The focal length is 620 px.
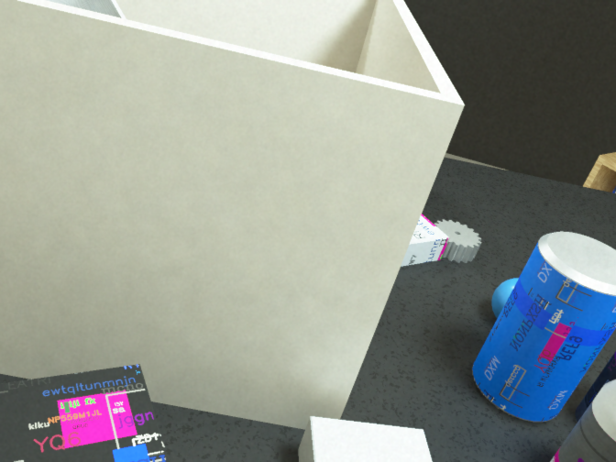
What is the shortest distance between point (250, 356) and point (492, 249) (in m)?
0.36

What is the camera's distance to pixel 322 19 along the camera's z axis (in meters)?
0.53

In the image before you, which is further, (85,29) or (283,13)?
(283,13)

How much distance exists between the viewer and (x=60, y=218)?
0.994 feet

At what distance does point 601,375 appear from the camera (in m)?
0.43

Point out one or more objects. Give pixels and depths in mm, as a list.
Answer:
- can (555, 324): 392 mm
- gear (459, 241): 594 mm

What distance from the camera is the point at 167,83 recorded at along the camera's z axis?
266 mm

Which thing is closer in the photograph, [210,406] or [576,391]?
[210,406]

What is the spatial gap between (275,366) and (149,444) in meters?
0.15

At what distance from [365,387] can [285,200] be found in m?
0.18

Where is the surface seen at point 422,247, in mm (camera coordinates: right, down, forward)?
(104, 15, 564)

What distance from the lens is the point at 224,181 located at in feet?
0.95

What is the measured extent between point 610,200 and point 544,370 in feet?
1.66

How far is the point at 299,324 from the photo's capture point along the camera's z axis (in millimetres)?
337

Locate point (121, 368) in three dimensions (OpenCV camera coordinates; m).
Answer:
(-0.069, 0.051, 0.227)

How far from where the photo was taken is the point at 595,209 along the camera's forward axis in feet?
2.59

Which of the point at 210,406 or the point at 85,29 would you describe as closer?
the point at 85,29

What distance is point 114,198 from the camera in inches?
11.67
